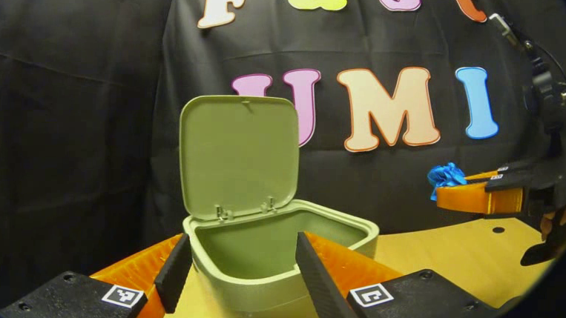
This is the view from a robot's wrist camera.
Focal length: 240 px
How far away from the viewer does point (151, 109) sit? 75.8 cm.
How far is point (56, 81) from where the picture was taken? 32.8 cm.
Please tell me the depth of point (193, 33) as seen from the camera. 75.9 cm.
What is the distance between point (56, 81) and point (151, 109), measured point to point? 43.2 cm.
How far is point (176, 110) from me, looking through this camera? 82.0 cm.
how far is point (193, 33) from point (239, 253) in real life 89.0 cm.
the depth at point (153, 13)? 64.2 cm.
